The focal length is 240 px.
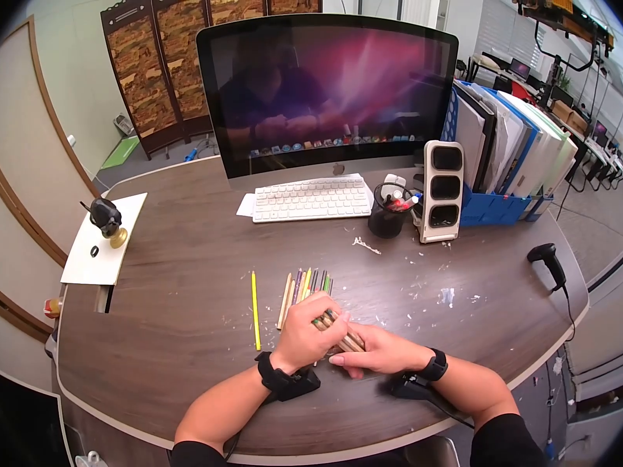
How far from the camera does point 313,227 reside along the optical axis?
1.789 feet

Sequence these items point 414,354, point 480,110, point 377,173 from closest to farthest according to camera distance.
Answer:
point 414,354 → point 480,110 → point 377,173

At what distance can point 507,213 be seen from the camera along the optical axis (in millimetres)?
501

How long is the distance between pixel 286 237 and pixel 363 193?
224mm

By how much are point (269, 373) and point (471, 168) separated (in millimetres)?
551

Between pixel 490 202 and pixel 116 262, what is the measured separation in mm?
991

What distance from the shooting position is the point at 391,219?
52.2 centimetres

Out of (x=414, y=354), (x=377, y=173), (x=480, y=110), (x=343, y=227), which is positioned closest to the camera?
(x=414, y=354)

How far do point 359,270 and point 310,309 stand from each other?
21.5 centimetres

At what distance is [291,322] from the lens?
0.953 feet

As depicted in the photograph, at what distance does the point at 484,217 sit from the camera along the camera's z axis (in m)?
0.527

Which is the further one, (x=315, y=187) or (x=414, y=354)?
(x=315, y=187)

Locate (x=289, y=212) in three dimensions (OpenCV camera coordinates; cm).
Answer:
(-5.2, -4.9, 55.8)

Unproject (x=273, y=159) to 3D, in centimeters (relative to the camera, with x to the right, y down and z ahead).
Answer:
(-12.8, -24.7, 77.0)

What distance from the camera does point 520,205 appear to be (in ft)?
1.562

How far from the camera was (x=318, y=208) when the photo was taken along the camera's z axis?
55.9cm

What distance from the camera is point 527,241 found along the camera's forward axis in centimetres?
51.9

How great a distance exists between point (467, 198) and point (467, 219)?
0.278 ft

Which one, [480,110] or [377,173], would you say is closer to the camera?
[480,110]

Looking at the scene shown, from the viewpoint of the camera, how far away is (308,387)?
0.307m

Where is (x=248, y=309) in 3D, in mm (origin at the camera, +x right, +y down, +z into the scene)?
(-122, 147, 436)

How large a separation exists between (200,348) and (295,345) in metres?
0.233

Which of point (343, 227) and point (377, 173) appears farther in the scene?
point (377, 173)
